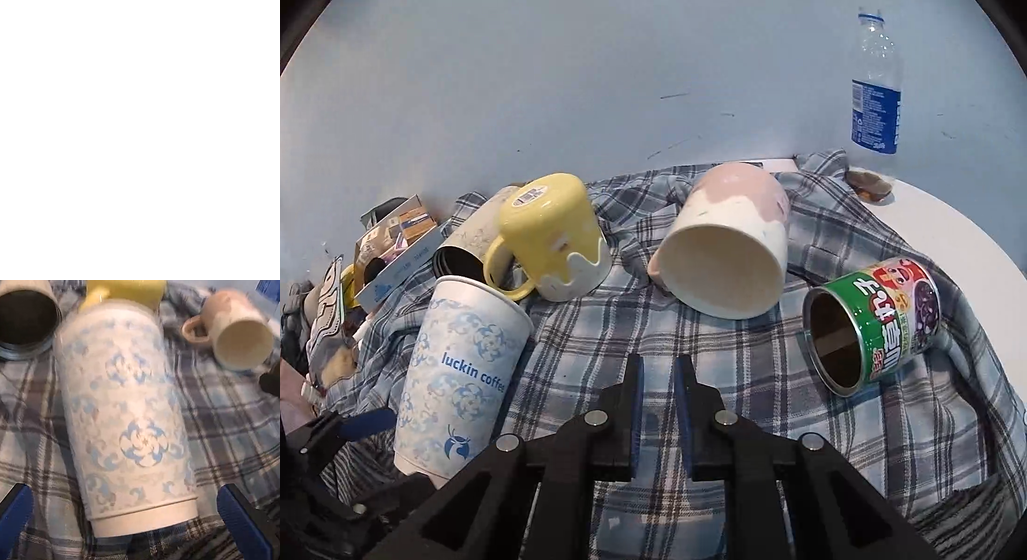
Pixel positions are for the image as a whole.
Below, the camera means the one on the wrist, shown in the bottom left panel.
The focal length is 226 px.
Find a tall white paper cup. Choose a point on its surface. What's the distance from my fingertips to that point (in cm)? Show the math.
Where the fingertips would meet: at (124, 479), depth: about 13.1 cm
Tall white paper cup: at (126, 415), depth: about 10.8 cm
Ahead = object depth - fingertip depth = 10.8 - 13.1 = -2.3 cm
Right of the fingertips: about 0.1 cm
Down from the fingertips: about -3.7 cm
Total distance = sqrt(ahead^2 + right^2 + down^2) = sqrt((-2.3)^2 + 0.1^2 + (-3.7)^2) = 4.4 cm
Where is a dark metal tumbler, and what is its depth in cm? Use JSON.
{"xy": [21, 323], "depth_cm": 21.4}
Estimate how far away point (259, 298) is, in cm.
36.8
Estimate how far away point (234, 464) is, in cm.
18.7
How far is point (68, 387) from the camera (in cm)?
12.4
